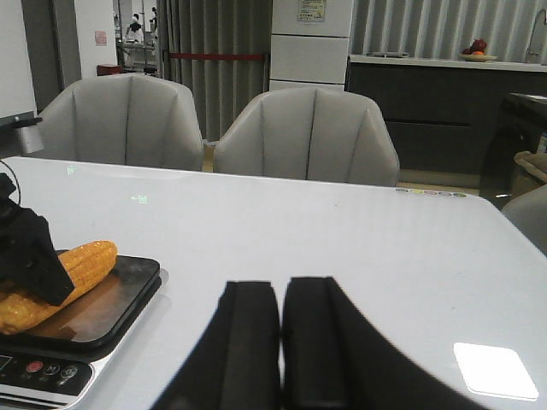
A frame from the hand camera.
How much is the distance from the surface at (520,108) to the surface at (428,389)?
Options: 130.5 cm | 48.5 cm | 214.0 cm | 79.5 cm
214.0 cm
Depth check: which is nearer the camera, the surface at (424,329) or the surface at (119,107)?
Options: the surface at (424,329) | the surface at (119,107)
the surface at (424,329)
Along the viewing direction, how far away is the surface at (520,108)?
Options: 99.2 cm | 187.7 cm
187.7 cm
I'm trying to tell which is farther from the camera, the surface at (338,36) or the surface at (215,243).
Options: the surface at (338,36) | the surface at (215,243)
the surface at (338,36)
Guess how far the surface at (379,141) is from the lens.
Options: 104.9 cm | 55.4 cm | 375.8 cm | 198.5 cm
104.9 cm
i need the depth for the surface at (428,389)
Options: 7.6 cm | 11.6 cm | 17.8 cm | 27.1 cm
7.6 cm
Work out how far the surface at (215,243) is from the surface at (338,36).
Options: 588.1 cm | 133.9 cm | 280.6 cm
280.6 cm
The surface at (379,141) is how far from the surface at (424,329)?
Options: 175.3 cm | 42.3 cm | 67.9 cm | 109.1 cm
67.9 cm
